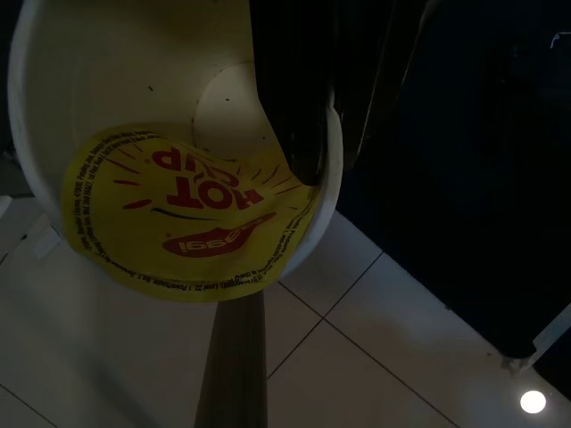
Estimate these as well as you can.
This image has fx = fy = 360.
From the lens, the spot at pixel [384, 274] is about 69.9 cm away.
The depth of the spot at pixel [31, 123] is 10.3 cm.
Between the spot at pixel [308, 294] and the spot at pixel [264, 388], the object deeper in the scene is the spot at pixel [308, 294].
The distance from the camera to the spot at pixel [17, 250] minus the distance to the spot at pixel [76, 179] comes out to 66.1 cm.
The photo places the spot at pixel [24, 160] at a depth of 10.0 cm.
The segment joining the spot at pixel [384, 274] and the spot at pixel [264, 388] has a length of 48.7 cm.
Measured in 3D, the distance from the spot at pixel [31, 123] to the spot at pixel [308, 294] is 65.3 cm.
As the crow flies, the spot at pixel [24, 160] to the spot at pixel [17, 250] is 83.6 cm.
